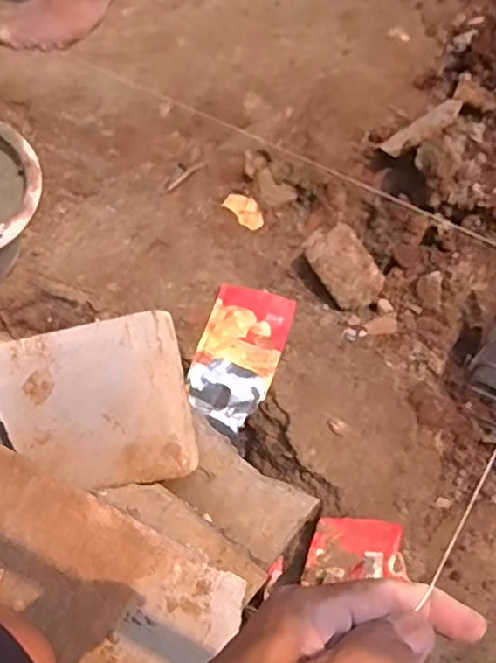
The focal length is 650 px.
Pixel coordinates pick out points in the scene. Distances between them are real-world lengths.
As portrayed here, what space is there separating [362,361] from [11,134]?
58.3 centimetres

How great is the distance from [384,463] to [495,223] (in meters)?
0.383

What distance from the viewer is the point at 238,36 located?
1129 mm

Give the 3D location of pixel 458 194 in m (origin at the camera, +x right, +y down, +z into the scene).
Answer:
(0.292, -0.183, 0.995)

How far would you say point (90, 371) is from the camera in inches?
29.67

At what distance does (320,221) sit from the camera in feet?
3.447

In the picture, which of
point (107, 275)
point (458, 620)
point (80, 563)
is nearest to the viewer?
point (458, 620)

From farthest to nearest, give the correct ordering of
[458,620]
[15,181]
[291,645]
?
[15,181] > [458,620] > [291,645]

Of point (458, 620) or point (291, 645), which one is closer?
point (291, 645)

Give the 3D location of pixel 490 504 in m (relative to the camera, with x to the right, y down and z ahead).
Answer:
(0.310, 0.226, 0.846)

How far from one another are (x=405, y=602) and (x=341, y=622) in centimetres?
3.1

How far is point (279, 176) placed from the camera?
1059 mm

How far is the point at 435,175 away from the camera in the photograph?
99.2 centimetres

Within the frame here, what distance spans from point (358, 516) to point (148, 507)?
0.277 m

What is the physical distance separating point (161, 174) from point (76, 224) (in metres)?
0.156

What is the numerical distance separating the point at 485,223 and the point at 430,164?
11.6 cm

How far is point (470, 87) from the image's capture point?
1073 mm

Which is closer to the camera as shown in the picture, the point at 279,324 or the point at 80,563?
the point at 80,563

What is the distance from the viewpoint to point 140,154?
1067mm

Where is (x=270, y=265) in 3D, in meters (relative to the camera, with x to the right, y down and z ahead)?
(0.031, -0.094, 1.026)

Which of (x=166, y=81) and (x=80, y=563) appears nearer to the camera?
(x=80, y=563)

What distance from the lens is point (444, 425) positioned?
36.76 inches

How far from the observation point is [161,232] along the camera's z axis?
1.035 m
